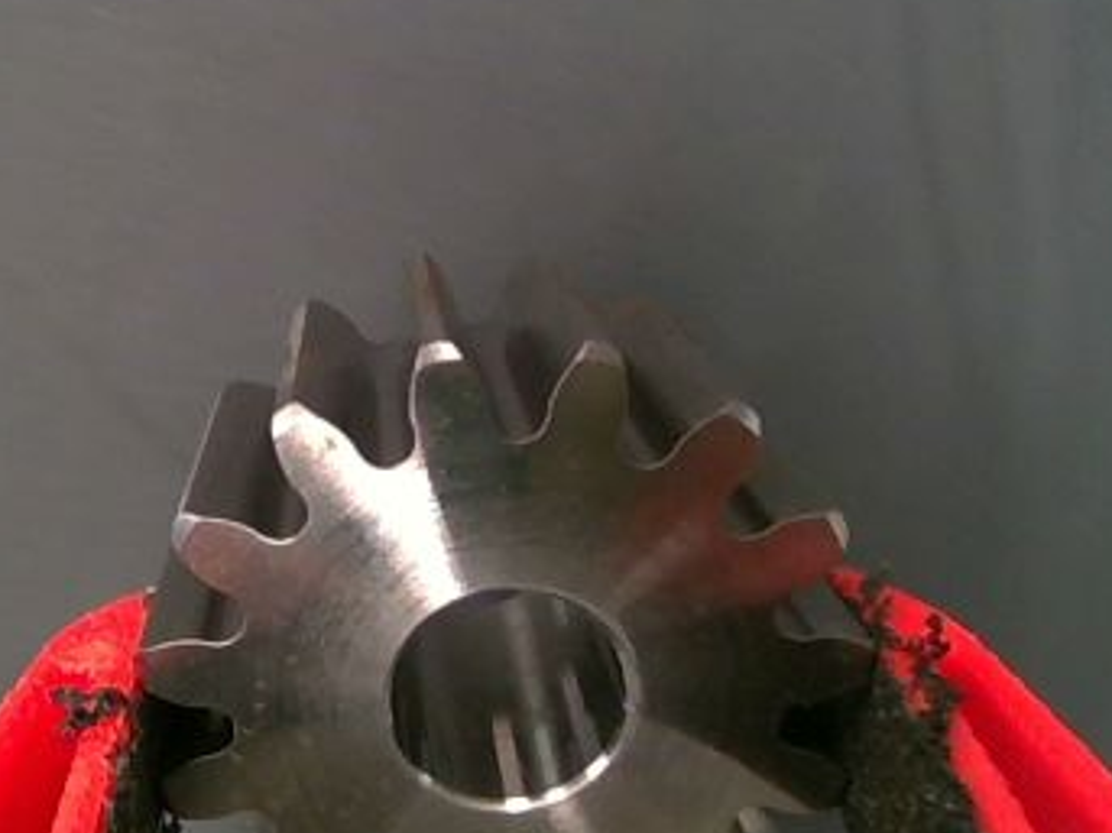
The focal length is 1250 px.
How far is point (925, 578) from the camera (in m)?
0.22
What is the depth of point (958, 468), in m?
0.22
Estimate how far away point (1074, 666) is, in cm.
22.4
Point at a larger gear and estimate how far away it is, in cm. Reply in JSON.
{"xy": [487, 636], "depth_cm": 8.8}
